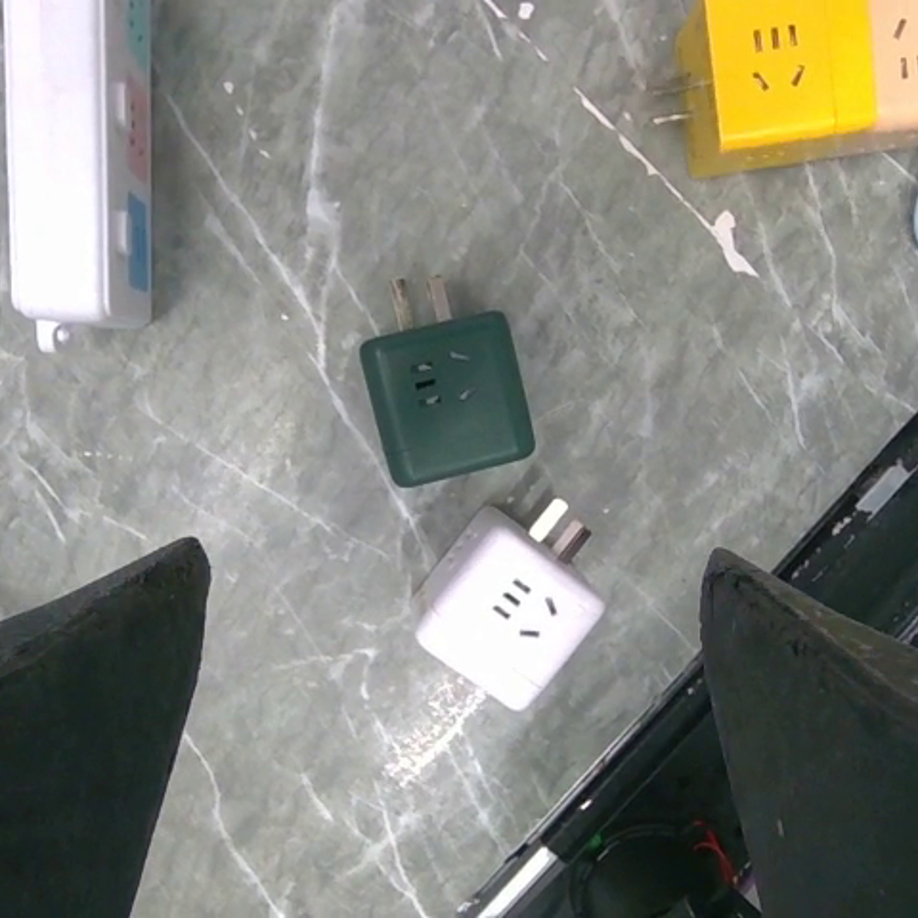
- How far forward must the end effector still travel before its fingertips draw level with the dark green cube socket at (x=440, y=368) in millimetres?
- Looks like 139 mm.
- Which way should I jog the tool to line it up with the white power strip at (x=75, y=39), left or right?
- Should be left.
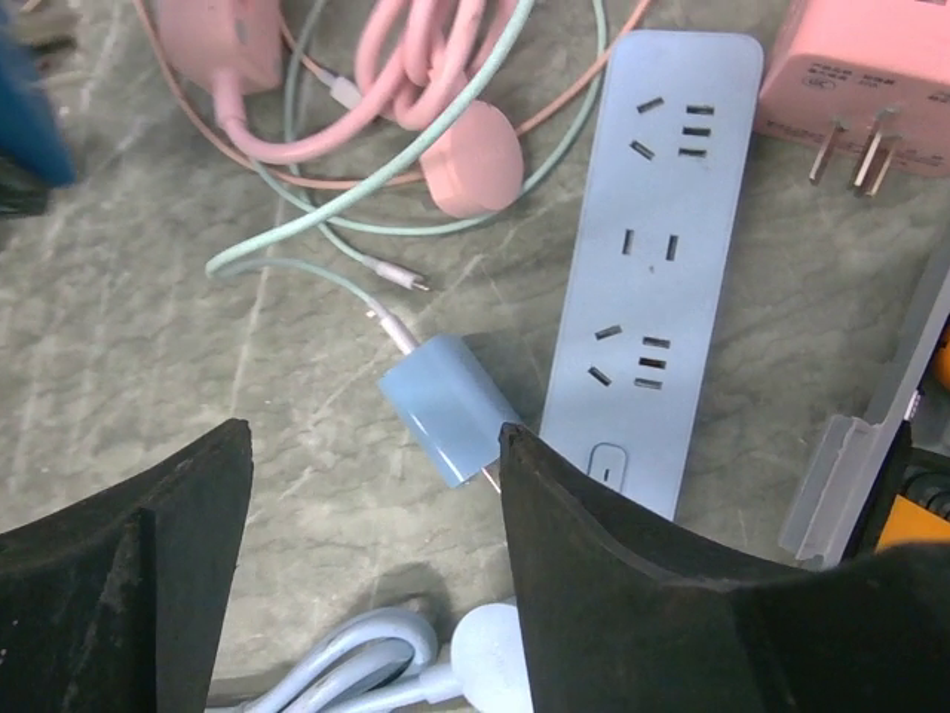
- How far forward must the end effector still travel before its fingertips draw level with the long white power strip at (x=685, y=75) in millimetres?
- Looks like 105 mm.
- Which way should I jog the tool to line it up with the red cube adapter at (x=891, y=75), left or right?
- Should be right.
